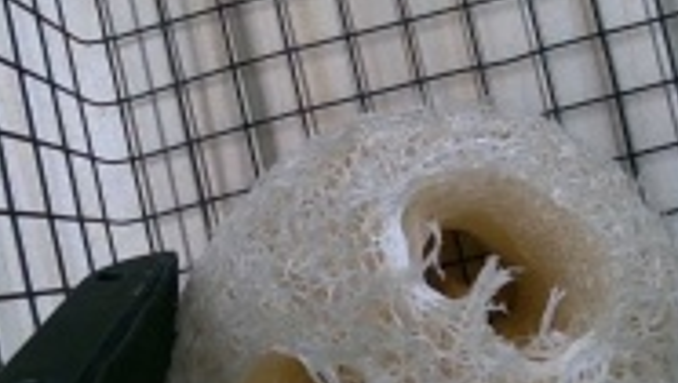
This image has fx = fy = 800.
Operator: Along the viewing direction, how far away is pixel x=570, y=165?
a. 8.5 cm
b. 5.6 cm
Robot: a
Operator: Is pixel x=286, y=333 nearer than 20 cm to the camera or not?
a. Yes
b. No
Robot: a
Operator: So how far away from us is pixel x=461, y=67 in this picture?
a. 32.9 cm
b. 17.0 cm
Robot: b
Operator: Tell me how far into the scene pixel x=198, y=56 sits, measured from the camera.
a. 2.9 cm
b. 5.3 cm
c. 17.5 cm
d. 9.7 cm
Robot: c
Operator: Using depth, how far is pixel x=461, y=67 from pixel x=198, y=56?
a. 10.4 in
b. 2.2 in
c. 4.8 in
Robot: b
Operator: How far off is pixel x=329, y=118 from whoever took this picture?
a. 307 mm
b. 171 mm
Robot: b
